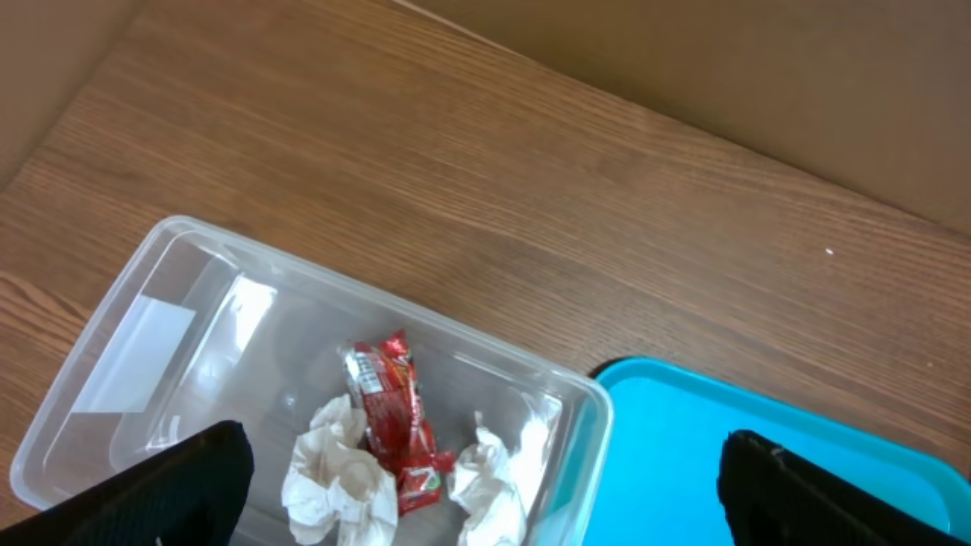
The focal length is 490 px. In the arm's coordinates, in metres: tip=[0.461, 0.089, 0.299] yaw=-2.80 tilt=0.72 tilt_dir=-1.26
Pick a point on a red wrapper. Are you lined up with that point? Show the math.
Red wrapper: pixel (383, 378)
Spot straight below the gripper: (475, 417)
Error right in the image ≈ -0.068 m
Error up in the image ≈ 0.027 m
Image right, in the arm's axes = (cos(yaw), sin(yaw)) = (cos(-2.80), sin(-2.80)) = (-0.942, -0.335)
Image up, in the arm's axes = (-sin(yaw), cos(yaw)) = (0.335, -0.942)
Move = error right × image right + error up × image up = -0.068 × (-0.942, -0.335) + 0.027 × (0.335, -0.942) = (0.073, -0.003) m
New position = tip + move = (0.461, 0.089) + (0.073, -0.003) = (0.534, 0.086) m
Length of the move = √(0.073² + (-0.003)²) = 0.073 m
Lined up (within 0.02 m)? 0.073 ≥ 0.02, so no
